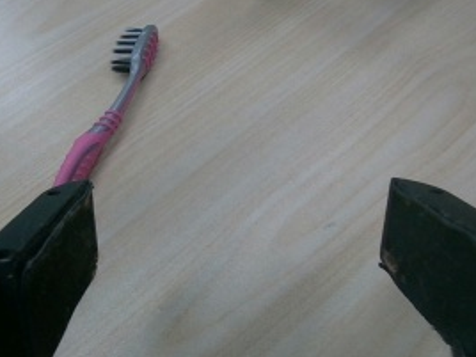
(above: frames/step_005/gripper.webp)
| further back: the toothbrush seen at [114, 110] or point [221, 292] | The toothbrush seen at [114, 110] |
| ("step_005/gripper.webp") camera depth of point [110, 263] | 13.7 centimetres |
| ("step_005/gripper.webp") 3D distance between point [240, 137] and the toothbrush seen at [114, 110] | 5.5 centimetres |
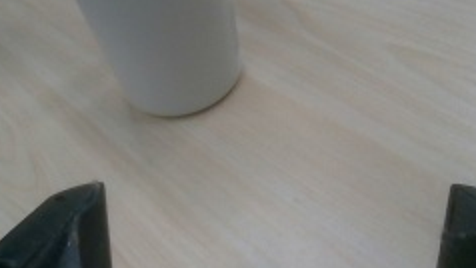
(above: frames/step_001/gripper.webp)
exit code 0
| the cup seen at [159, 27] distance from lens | 19.6 centimetres |
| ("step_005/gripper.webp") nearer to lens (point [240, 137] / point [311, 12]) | Point [240, 137] |
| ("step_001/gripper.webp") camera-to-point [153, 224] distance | 19.3 centimetres |
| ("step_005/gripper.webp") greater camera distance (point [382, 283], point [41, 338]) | Point [382, 283] |
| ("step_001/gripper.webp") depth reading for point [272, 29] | 28.1 centimetres |
